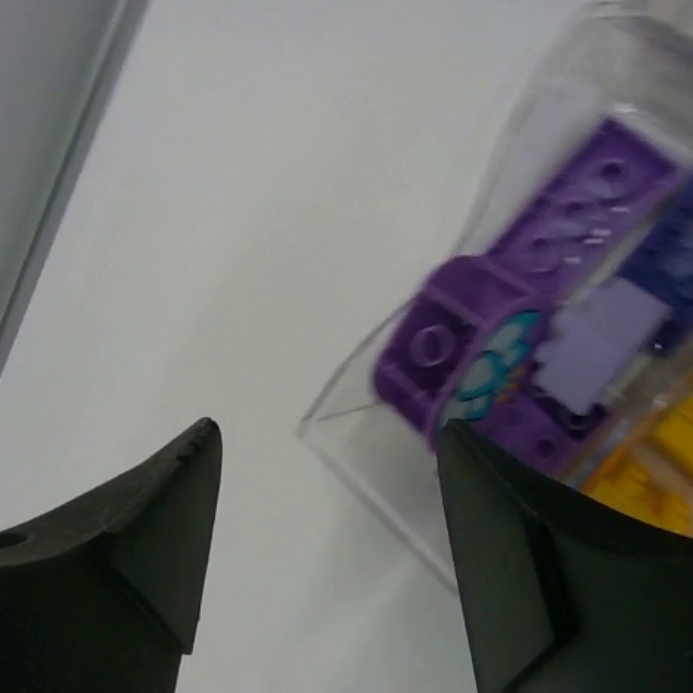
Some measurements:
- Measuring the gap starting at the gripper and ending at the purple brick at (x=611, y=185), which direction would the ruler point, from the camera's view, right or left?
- Right.
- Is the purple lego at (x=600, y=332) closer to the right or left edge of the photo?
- Right.
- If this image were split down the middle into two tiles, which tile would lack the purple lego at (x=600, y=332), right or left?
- Left.
